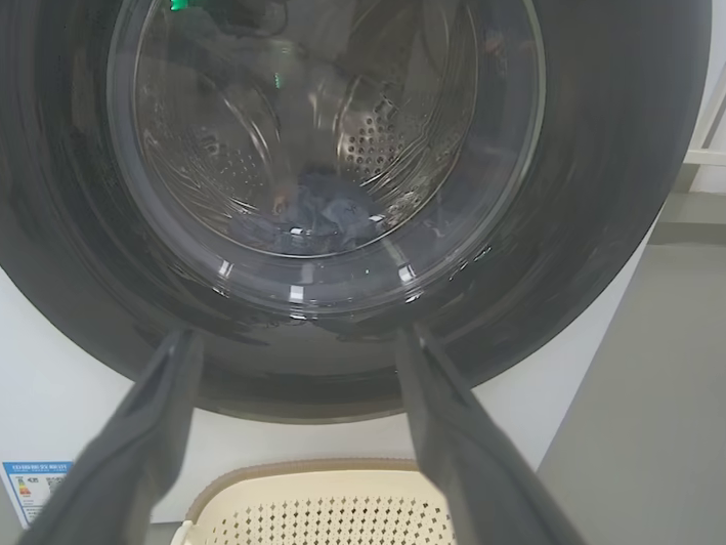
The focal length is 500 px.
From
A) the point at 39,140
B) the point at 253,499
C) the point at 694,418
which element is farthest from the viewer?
the point at 694,418

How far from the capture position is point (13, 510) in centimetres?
51.5

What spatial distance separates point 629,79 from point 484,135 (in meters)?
0.094

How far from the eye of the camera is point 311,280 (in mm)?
410

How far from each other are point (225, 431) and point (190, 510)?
0.071 m

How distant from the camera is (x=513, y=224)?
37.9cm

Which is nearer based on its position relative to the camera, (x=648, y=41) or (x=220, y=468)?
(x=648, y=41)

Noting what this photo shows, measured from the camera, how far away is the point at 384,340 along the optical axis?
399 millimetres

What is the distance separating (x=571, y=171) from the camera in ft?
1.160

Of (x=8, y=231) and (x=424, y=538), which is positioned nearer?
(x=8, y=231)

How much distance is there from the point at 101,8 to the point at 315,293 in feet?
0.816

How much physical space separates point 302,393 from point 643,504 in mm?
498

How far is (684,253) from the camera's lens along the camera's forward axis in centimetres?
131.8

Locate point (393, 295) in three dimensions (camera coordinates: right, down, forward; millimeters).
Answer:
(23, 19, 407)

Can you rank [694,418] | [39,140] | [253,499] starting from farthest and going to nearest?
[694,418], [253,499], [39,140]

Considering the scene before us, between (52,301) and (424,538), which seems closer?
(52,301)

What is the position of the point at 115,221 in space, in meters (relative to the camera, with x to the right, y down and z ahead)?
(-0.175, -0.035, 0.333)

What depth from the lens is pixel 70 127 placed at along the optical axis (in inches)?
11.71

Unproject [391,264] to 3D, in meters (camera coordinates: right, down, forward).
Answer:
(0.022, -0.006, 0.414)

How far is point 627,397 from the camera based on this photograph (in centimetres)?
82.2

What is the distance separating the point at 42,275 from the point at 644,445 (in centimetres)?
77.6

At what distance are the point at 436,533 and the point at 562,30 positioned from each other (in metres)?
0.457

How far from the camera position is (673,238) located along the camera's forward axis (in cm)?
136.8
